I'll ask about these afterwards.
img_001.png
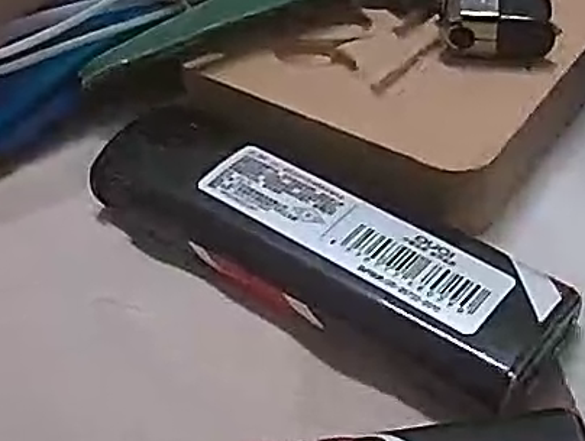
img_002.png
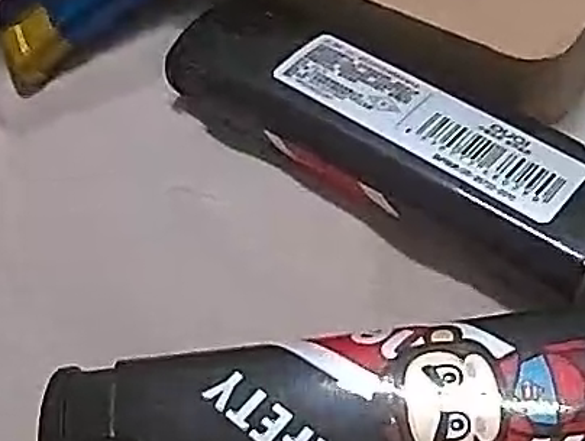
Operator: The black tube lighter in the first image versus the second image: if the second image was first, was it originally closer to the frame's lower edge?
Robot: no
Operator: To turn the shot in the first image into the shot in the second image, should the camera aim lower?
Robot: yes
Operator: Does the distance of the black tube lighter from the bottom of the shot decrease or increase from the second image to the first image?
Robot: decrease
